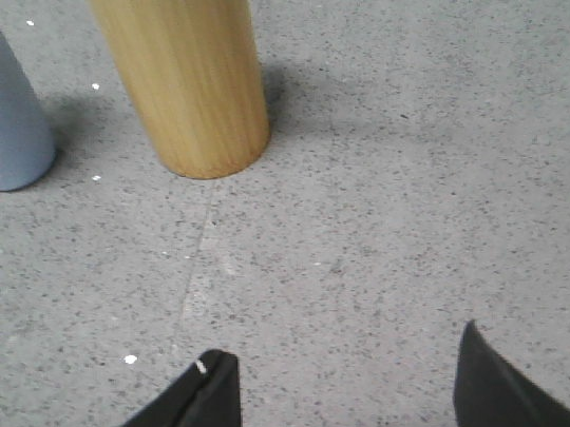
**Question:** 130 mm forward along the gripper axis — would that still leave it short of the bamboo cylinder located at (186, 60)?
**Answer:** yes

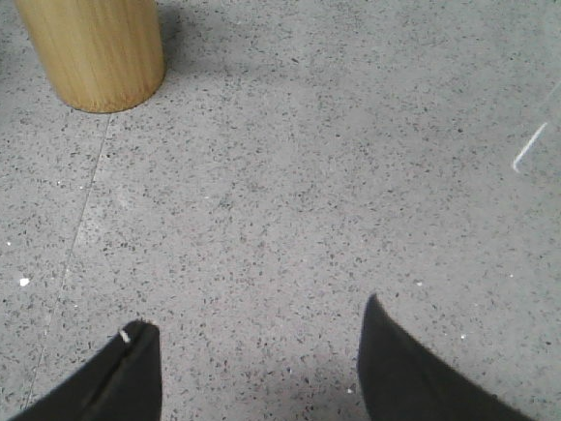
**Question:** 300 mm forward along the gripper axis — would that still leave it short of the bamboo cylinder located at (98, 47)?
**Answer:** no

